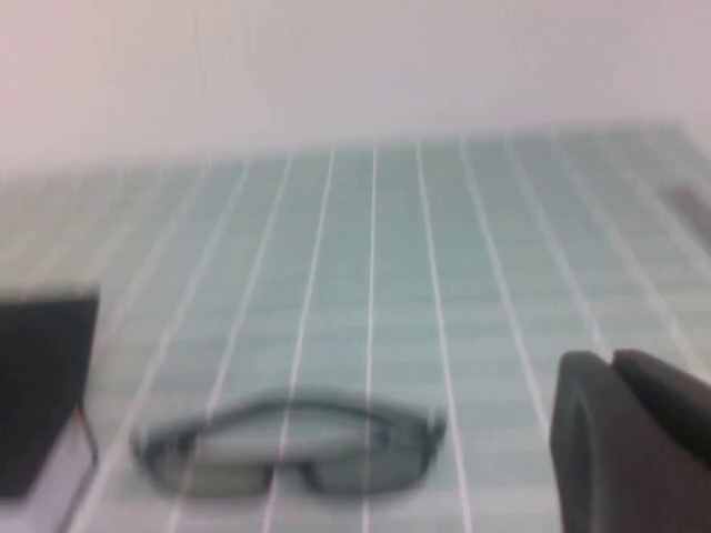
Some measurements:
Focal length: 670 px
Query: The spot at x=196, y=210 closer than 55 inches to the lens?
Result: yes
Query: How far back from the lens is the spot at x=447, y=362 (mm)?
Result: approx. 407 millimeters
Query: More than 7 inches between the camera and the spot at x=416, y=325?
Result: yes
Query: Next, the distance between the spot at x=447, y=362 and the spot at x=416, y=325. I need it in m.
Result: approx. 0.043 meters
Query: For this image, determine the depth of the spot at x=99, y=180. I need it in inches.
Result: approx. 28.6 inches
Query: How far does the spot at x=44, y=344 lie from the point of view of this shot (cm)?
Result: approx. 38.3 centimeters
